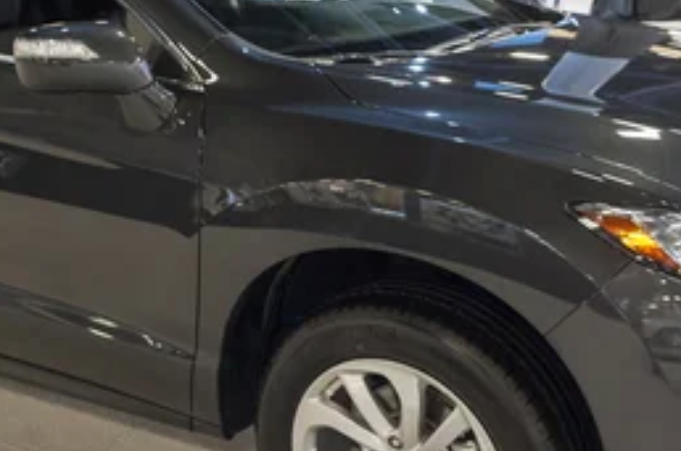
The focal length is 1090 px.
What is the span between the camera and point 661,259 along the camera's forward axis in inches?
70.8

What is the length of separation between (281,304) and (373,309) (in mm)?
349

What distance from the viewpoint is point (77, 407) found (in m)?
3.18

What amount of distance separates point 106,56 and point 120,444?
125 centimetres

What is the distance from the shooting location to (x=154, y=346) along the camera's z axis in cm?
237

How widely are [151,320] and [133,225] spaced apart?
214 mm

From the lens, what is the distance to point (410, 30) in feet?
8.79

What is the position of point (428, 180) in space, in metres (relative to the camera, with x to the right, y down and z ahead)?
(0.16, -0.08, 1.95)

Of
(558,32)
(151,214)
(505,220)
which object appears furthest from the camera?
(558,32)

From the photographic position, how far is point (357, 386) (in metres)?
2.11

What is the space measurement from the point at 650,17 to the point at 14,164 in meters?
10.2

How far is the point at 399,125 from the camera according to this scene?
2.02m

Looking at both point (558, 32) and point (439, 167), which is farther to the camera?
point (558, 32)

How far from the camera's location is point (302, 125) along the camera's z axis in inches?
82.6

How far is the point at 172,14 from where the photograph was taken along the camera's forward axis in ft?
7.51

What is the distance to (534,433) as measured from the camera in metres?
1.92

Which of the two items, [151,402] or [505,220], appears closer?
[505,220]

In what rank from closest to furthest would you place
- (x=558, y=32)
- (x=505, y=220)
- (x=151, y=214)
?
1. (x=505, y=220)
2. (x=151, y=214)
3. (x=558, y=32)

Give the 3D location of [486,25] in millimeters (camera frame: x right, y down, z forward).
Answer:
(386, -529, 2855)

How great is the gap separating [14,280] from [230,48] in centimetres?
80

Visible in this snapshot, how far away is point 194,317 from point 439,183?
66cm

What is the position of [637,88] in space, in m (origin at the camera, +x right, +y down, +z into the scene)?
(0.59, -0.27, 2.17)

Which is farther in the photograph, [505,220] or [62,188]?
[62,188]
